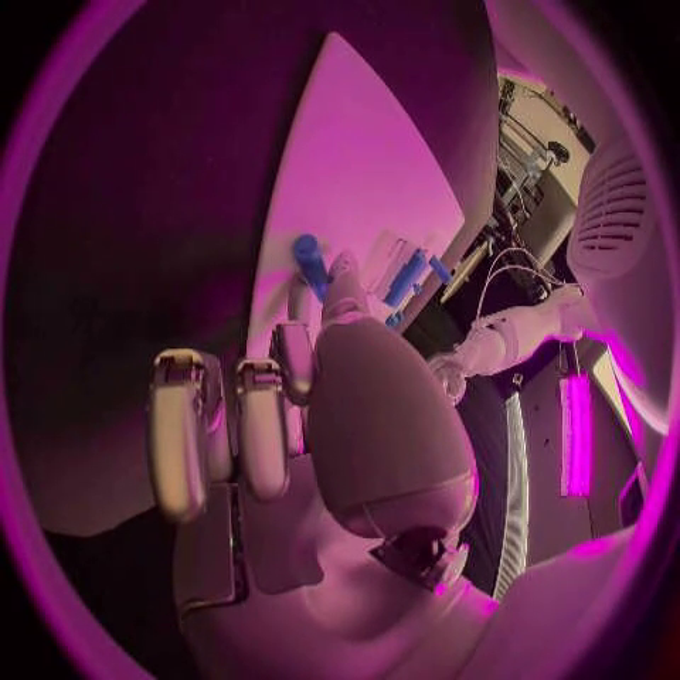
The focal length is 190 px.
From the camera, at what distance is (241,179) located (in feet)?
0.212

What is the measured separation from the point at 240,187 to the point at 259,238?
1.06 inches

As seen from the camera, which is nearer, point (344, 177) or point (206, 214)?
point (206, 214)

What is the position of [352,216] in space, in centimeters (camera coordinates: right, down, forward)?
(1.0, -6.6, 11.9)

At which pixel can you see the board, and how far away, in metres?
[340,157], 0.084 metres

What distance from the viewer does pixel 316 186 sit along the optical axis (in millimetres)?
88

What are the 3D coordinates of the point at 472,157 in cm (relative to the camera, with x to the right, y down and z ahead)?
(17.4, -18.6, 16.5)

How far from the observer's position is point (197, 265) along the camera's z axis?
0.076 meters

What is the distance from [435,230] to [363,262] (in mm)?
148

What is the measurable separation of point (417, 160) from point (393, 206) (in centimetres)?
3.7

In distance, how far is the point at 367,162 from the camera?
0.096 metres

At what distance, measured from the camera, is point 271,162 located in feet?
0.223

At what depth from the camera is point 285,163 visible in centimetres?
7.0

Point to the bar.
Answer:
(308, 259)

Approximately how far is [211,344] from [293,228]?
8.4cm

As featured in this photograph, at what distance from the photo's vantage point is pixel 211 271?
8.4 cm

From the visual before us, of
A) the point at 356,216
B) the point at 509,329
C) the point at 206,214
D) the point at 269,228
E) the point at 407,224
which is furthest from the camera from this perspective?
the point at 509,329

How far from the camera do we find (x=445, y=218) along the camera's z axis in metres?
0.231
